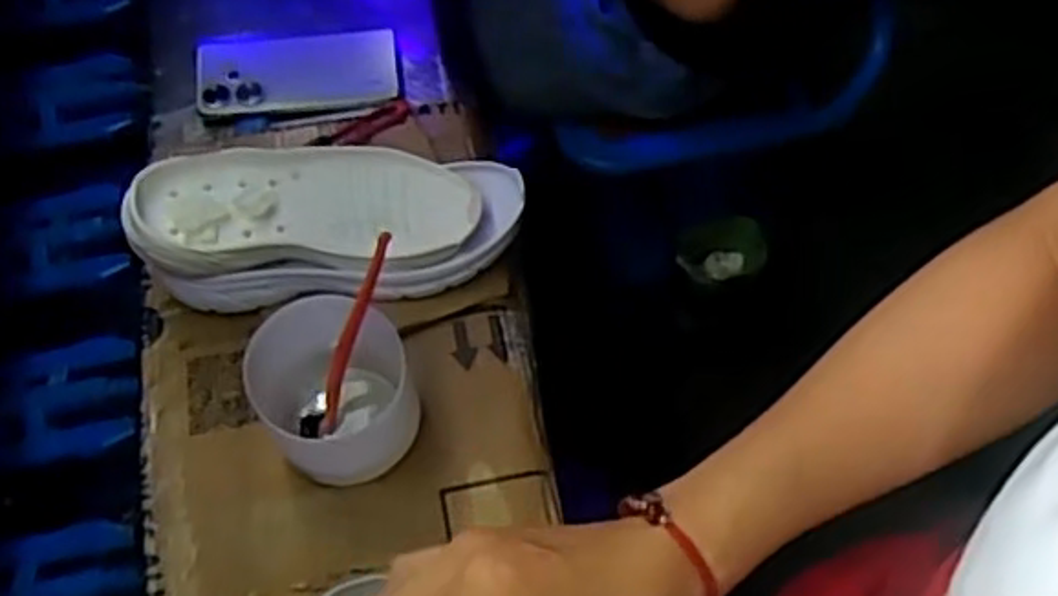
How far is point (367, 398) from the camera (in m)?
0.601
